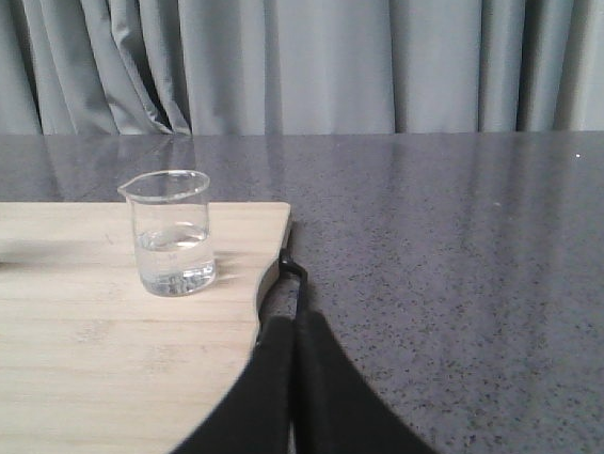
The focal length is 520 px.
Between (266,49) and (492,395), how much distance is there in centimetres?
60.5

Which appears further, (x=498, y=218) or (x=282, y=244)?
(x=498, y=218)

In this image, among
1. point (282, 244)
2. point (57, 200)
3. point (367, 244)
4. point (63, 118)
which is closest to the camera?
point (282, 244)

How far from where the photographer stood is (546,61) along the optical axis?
676 millimetres

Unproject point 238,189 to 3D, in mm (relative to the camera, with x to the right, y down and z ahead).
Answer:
(-65, -38, 534)

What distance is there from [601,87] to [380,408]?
73.7cm

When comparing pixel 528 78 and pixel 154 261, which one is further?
pixel 528 78

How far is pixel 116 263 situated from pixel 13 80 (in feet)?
1.858

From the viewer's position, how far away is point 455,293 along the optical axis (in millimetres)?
330

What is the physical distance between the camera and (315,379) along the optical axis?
87 millimetres

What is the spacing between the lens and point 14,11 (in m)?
0.743

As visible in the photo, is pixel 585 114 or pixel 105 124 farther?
pixel 105 124

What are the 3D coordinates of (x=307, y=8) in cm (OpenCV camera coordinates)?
(0.8, -29.6, 70.0)

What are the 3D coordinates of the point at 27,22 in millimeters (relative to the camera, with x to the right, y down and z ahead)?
(-392, -291, 742)

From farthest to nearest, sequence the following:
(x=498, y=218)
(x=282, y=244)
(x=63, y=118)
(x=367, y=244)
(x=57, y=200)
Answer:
(x=63, y=118) → (x=57, y=200) → (x=498, y=218) → (x=367, y=244) → (x=282, y=244)

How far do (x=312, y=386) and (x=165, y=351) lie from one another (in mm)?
184

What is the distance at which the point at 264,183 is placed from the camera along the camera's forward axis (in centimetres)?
54.9

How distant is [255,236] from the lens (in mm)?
373

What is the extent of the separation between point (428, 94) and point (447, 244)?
37.5cm

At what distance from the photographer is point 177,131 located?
766mm

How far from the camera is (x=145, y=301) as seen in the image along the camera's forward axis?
0.974 feet

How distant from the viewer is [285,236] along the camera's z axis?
385 mm

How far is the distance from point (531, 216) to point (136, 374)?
34.2 cm
